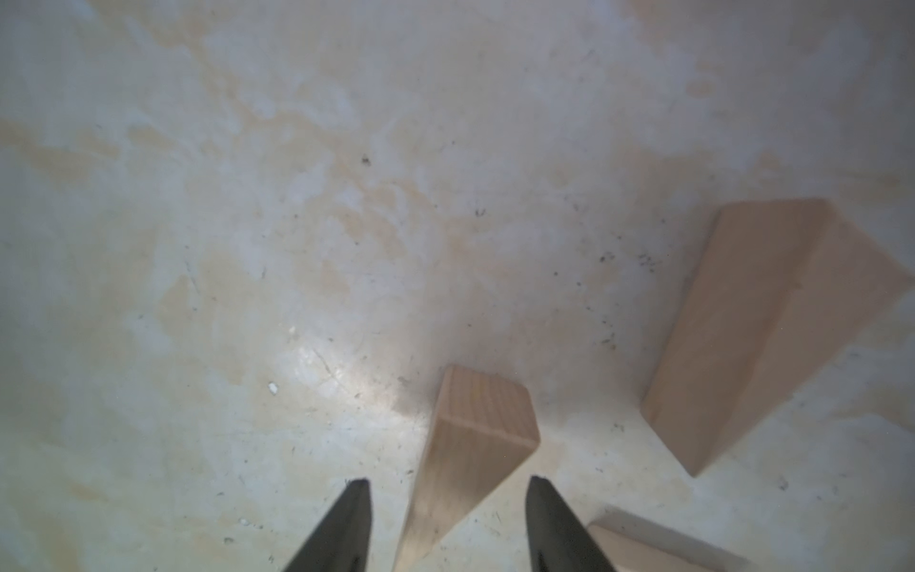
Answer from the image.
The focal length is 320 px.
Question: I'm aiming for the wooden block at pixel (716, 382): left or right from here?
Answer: Right, that's it.

